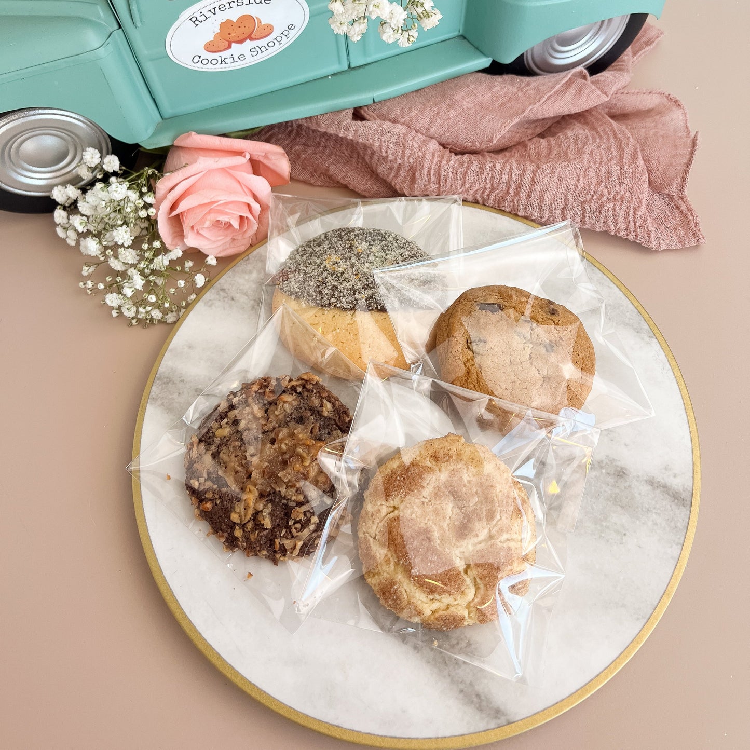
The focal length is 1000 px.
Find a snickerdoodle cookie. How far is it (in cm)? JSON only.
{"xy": [446, 533], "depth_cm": 43.1}
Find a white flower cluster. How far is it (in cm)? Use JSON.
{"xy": [119, 244], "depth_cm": 54.7}
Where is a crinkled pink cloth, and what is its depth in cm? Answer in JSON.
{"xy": [518, 148], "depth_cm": 56.9}
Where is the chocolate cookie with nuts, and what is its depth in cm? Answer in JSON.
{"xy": [266, 466], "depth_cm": 45.6}
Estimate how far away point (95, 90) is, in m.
0.48
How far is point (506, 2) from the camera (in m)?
0.50
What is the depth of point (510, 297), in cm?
48.1
